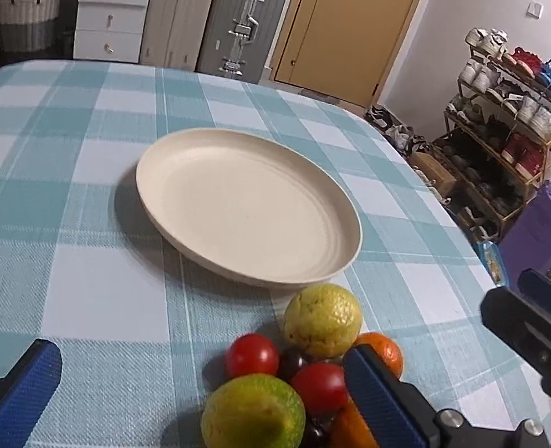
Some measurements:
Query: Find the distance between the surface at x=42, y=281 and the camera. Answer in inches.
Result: 7.9 inches
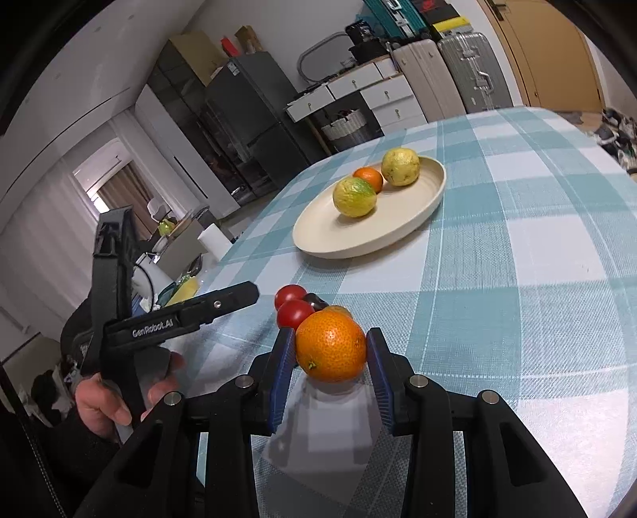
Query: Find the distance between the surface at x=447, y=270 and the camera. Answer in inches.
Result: 7.3 inches
